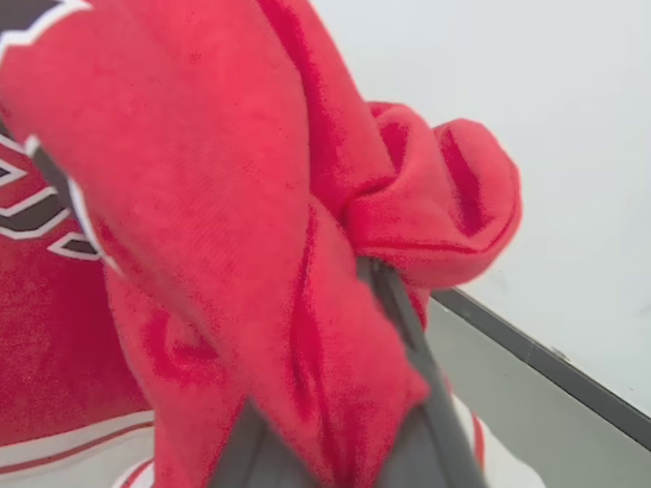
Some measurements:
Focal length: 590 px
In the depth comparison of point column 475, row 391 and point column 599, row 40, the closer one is point column 599, row 40.
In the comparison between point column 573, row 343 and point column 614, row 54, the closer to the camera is point column 614, row 54.
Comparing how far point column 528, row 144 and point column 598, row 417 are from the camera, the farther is point column 598, row 417.
